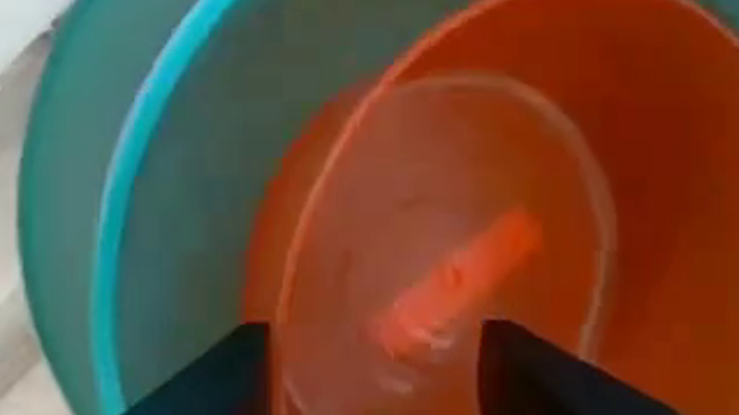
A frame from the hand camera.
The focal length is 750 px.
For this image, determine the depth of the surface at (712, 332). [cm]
17.0 cm

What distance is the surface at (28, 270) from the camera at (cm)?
19.6 cm

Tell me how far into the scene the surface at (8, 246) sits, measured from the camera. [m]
0.201 m

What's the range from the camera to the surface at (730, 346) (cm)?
16.7 cm

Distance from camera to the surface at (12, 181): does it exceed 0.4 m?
no

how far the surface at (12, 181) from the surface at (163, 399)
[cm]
14.9 cm

